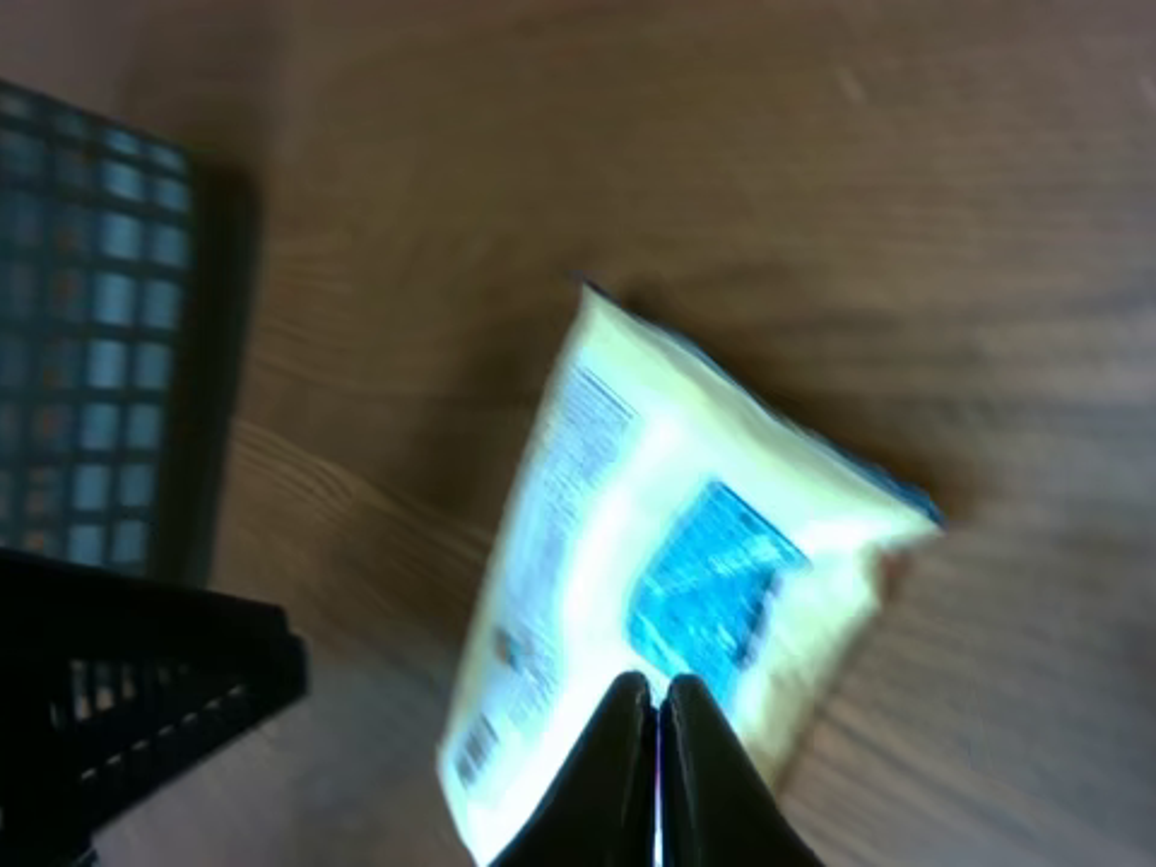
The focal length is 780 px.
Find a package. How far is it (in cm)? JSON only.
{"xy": [699, 531], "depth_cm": 19.6}
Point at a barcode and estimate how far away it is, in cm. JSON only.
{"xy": [480, 742], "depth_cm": 26.9}
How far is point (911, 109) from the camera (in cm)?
19.4
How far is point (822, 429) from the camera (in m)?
0.21
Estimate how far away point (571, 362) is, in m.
0.23
